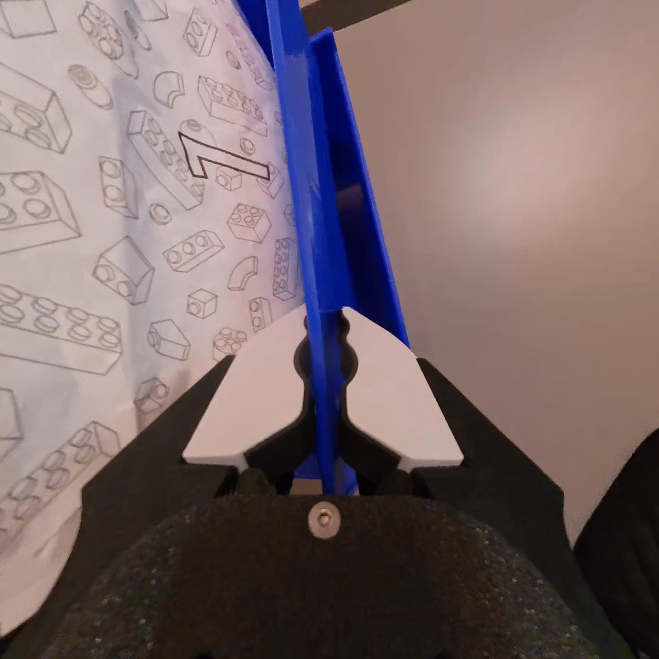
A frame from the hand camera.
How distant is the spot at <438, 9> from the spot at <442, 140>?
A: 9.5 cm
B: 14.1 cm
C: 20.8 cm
B: 14.1 cm
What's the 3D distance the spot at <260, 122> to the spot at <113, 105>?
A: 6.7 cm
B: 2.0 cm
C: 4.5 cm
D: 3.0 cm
A: 6.7 cm
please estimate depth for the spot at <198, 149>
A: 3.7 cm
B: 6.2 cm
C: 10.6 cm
C: 10.6 cm
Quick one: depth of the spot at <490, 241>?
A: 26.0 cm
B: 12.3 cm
A: 26.0 cm
